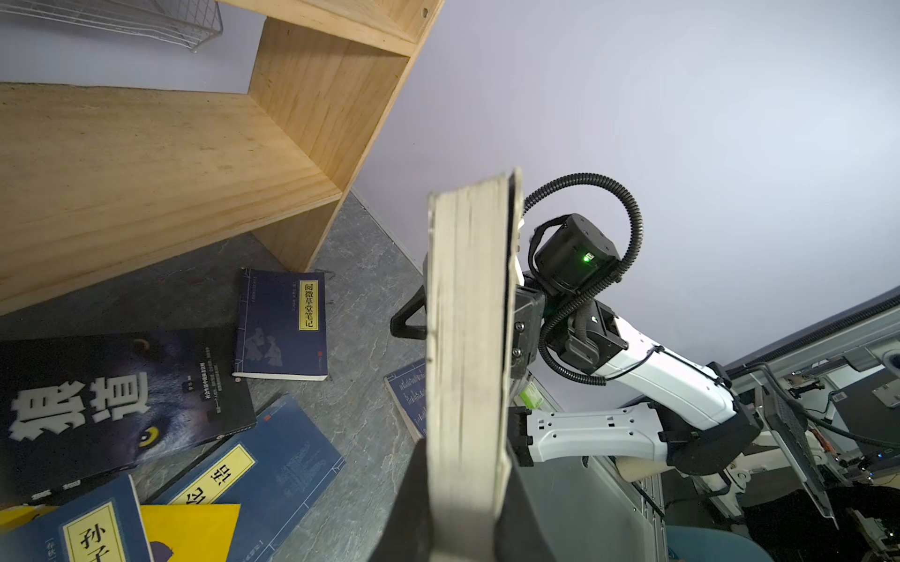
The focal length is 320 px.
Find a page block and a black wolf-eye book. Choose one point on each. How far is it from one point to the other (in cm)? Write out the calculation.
Page block: pixel (463, 341), depth ≈ 6.3 cm
Black wolf-eye book: pixel (122, 404), depth ≈ 35.3 cm
Gap in the image plane ≈ 39.2 cm
Depth gap = 35.3 - 6.3 = 29.0 cm
Straight-line distance = sqrt(gap in the image plane^2 + depth gap^2) = sqrt(39.2^2 + 29.0^2) = 48.8 cm
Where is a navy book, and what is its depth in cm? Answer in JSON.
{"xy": [282, 321], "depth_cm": 51.9}
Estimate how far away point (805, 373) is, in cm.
56.8
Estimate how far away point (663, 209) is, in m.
0.628
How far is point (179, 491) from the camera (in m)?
0.347
